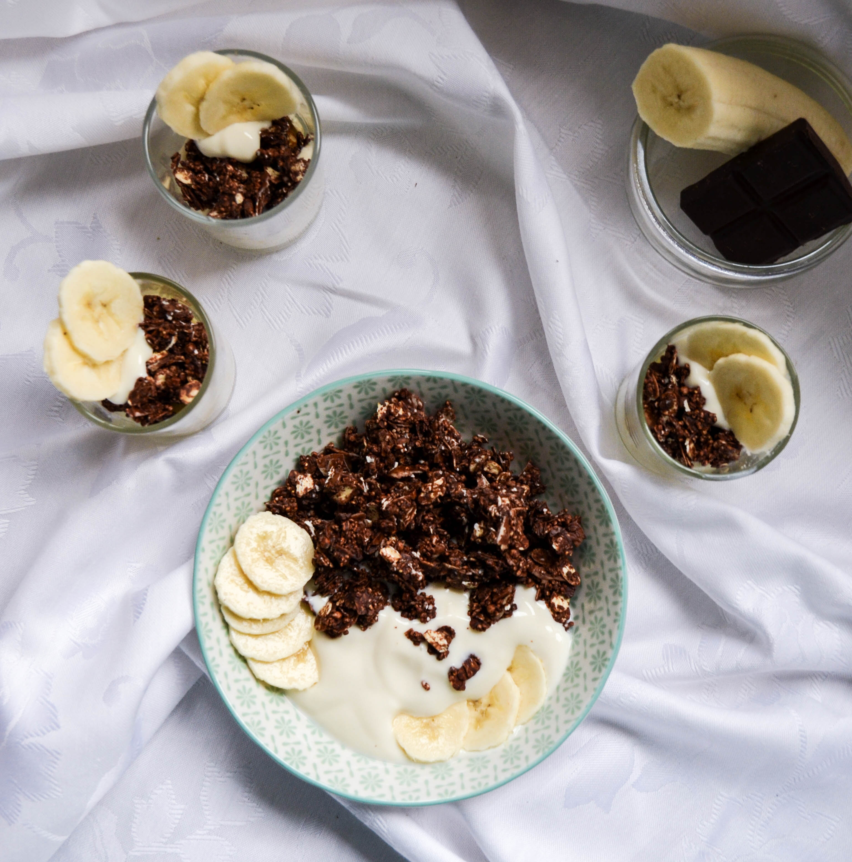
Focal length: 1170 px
[request] Give the 3D distance separating the banana slice seen at <726, 344> and the bowl of muesli seen at <413, 588>.
[reply] roughly 140 millimetres
[request] I'm curious how wide the ceramic bowl seen at <586, 602> is.
[reply] roughly 153 millimetres
[request] how long the banana slice seen at <726, 344> in real life
[reply] roughly 38 millimetres
[request] the glass jar with banana seen at <236, 147> how wide
[reply] roughly 61 millimetres
